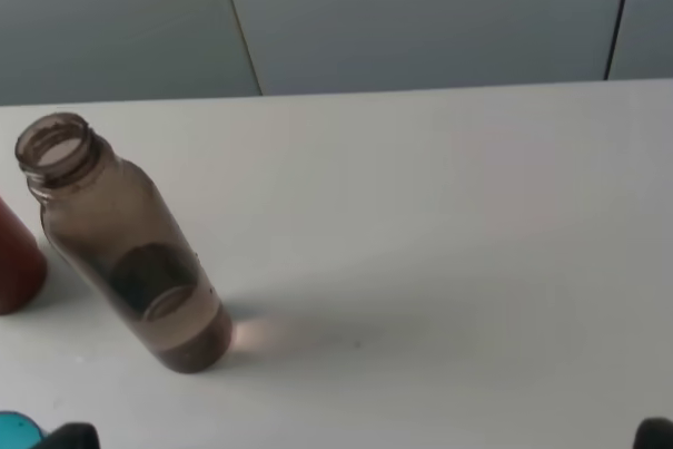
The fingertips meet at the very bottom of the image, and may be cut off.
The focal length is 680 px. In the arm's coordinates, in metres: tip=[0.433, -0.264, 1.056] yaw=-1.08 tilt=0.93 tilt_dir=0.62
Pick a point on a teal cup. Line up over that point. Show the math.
Teal cup: at (11, 431)
Spot straight below the gripper: below the picture
Gap right in the picture: about -0.239 m
Gap up in the picture: about 0.090 m
Picture right, in the arm's axes = (cos(yaw), sin(yaw)) = (cos(-1.08), sin(-1.08)) = (0.471, -0.882)
Picture up, in the arm's axes = (-sin(yaw), cos(yaw)) = (0.882, 0.471)
Move = gap right * picture right + gap up * picture up = -0.239 * (0.471, -0.882) + 0.090 * (0.882, 0.471) = (-0.033, 0.253) m
Goal = tip + move = (0.433, -0.264) + (-0.033, 0.253) = (0.400, -0.011) m
Distance to move = sqrt((-0.033)^2 + 0.253^2) = 0.255 m
Lined up before moving (within 0.02 m)? 0.255 >= 0.02, so no
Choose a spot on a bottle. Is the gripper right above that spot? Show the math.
Bottle: at (124, 245)
Spot straight below the gripper: below the picture
Gap right in the picture: about -0.152 m
Gap up in the picture: about 0.171 m
Picture right, in the arm's axes = (cos(yaw), sin(yaw)) = (cos(-1.08), sin(-1.08)) = (0.471, -0.882)
Picture up, in the arm's axes = (-sin(yaw), cos(yaw)) = (0.882, 0.471)
Move = gap right * picture right + gap up * picture up = -0.152 * (0.471, -0.882) + 0.171 * (0.882, 0.471) = (0.079, 0.215) m
Goal = tip + move = (0.433, -0.264) + (0.079, 0.215) = (0.512, -0.049) m
Distance to move = sqrt(0.079^2 + 0.215^2) = 0.229 m
Lined up (within 0.02 m)? 0.229 >= 0.02, so no
